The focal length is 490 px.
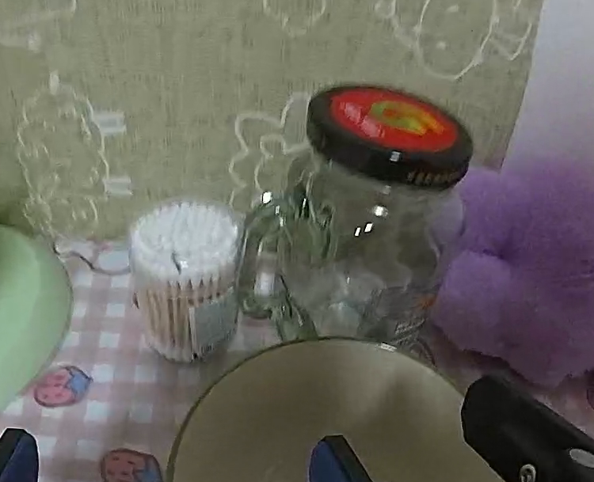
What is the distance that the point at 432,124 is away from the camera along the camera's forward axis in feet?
0.66

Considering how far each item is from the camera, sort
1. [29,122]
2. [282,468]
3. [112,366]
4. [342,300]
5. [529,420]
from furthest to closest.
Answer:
1. [29,122]
2. [112,366]
3. [342,300]
4. [282,468]
5. [529,420]

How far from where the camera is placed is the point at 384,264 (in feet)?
0.70

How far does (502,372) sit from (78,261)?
0.29 m

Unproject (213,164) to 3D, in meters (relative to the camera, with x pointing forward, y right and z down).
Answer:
(0.302, -0.051, -0.049)

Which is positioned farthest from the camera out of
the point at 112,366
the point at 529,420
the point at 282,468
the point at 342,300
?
the point at 112,366

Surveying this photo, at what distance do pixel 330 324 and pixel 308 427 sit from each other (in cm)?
5.7

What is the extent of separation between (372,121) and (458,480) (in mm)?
145

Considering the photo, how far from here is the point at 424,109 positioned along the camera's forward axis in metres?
0.21

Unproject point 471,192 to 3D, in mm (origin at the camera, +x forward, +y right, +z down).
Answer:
(280, 106, -31)

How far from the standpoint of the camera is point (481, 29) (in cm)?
25.2

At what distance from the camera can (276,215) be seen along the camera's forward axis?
21.2 centimetres

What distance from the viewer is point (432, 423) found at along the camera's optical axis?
184 millimetres

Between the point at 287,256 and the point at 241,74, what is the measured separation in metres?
0.12

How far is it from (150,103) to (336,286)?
15.5cm

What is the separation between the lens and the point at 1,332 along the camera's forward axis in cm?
23.1

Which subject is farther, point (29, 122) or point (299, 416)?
point (29, 122)

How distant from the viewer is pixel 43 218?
0.32 m

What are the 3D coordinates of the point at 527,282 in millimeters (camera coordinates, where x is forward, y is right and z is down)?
(264, 137, 19)

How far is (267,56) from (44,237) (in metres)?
0.20

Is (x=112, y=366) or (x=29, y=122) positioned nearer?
(x=112, y=366)

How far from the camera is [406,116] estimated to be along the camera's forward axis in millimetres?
202
